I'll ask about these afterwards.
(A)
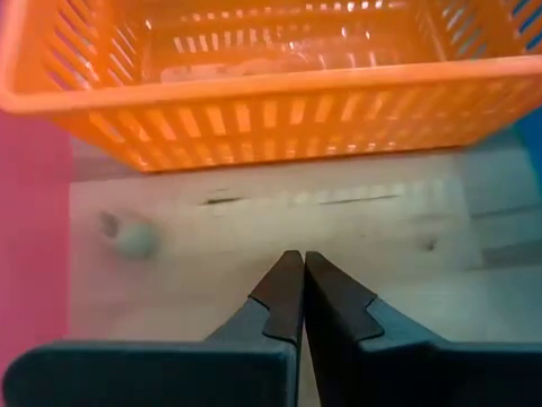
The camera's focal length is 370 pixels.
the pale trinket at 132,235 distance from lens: 0.12 m
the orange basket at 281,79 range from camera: 0.08 m
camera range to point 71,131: 0.09 m
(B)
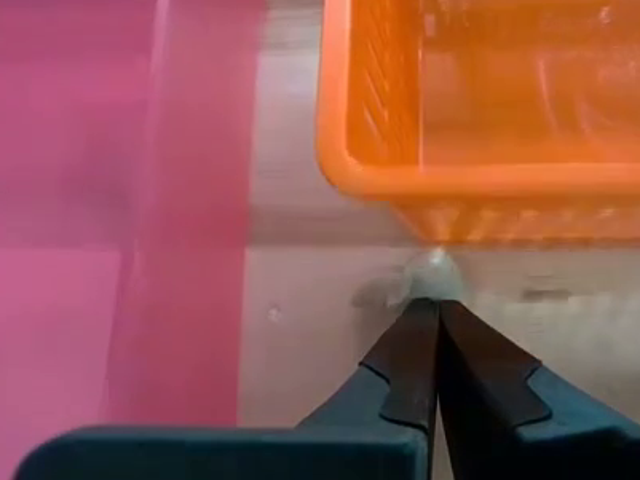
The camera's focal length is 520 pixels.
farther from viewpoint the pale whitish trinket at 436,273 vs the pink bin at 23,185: The pink bin
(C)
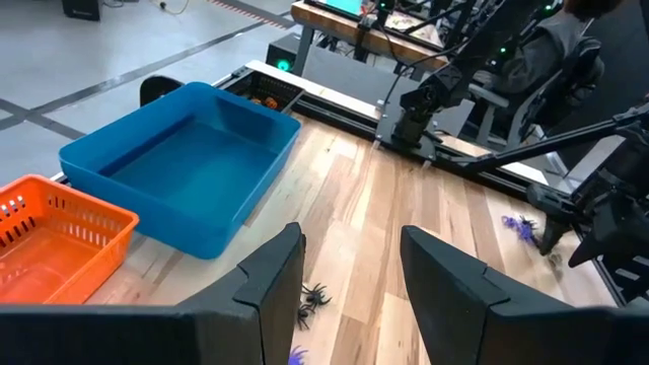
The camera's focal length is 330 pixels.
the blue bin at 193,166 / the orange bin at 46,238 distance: 0.18 m
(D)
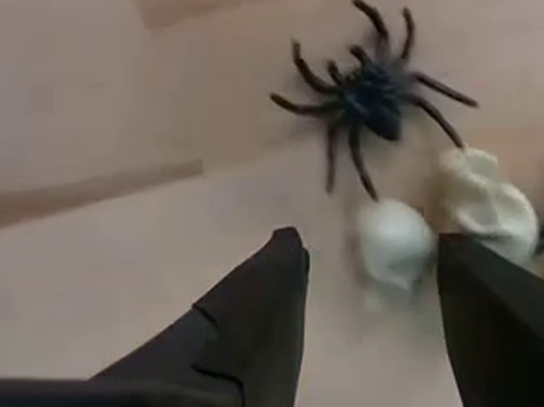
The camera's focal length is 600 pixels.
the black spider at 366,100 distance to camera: 0.10 m
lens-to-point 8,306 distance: 0.12 m
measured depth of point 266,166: 0.11 m
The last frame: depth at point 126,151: 0.11 m
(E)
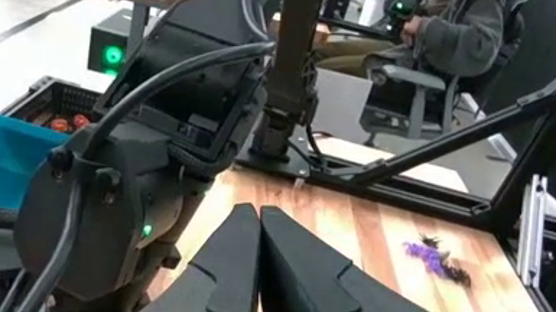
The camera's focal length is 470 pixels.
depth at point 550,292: 0.78 m
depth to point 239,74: 0.26 m
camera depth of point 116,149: 0.20 m
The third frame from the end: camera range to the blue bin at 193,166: 0.46 m
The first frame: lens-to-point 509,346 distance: 0.04 m
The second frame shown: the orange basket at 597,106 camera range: 0.12 m
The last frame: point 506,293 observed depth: 0.63 m
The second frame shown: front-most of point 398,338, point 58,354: Point 398,338
